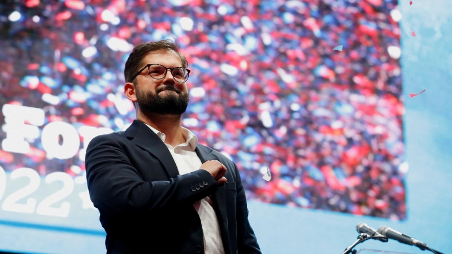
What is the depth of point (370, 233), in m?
6.926
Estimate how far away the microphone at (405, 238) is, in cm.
683.2
